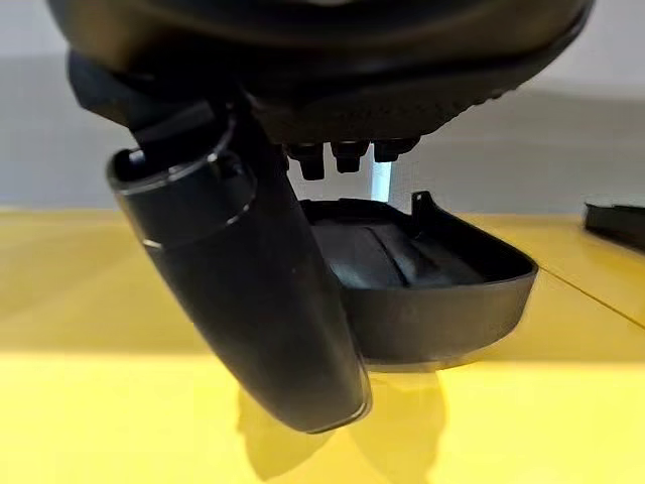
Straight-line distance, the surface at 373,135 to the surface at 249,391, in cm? It comes to 7.8 cm.
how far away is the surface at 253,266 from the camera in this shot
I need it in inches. I'd estimate 2.4 in.
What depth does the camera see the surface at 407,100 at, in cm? Estimated at 6.2 cm.
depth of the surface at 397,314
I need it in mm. 109 mm.
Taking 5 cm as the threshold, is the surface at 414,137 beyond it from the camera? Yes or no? Yes.
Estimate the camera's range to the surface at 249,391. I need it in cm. The camera is 8.0 cm from the surface at 249,391.
